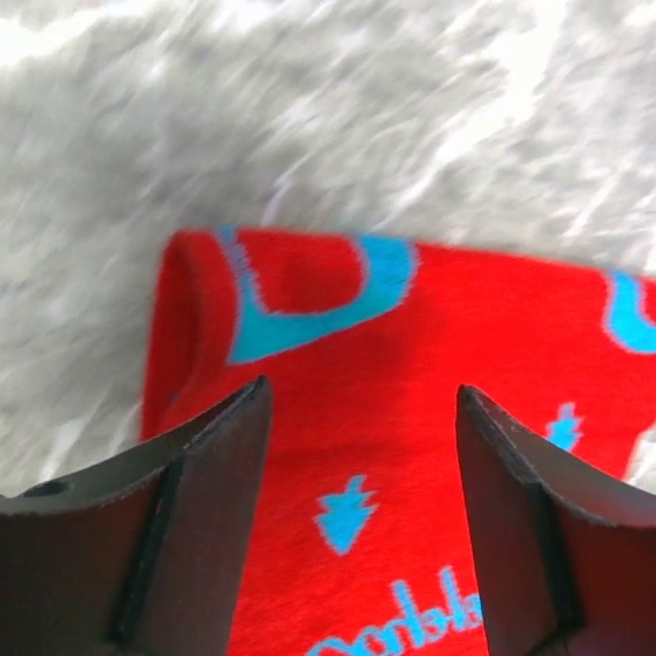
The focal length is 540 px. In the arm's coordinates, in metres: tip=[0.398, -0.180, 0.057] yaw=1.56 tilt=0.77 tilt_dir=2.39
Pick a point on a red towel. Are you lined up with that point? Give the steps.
Red towel: at (365, 328)
Spot straight below the gripper: (311, 356)
Offset right in the image: about 0.021 m
Offset up in the image: about 0.006 m
Image right, in the arm's axes = (cos(yaw), sin(yaw)) = (cos(1.56), sin(1.56)) = (0.011, 1.000)
Image up, in the arm's axes = (-sin(yaw), cos(yaw)) = (-1.000, 0.011)
Move = offset right * image right + offset up * image up = 0.021 * (0.011, 1.000) + 0.006 * (-1.000, 0.011) = (-0.006, 0.021) m
Goal = tip + move = (0.398, -0.180) + (-0.006, 0.021) = (0.392, -0.159) m
Length of the move = sqrt((-0.006)^2 + 0.021^2) = 0.022 m
Lined up (within 0.02 m)? 0.022 >= 0.02, so no
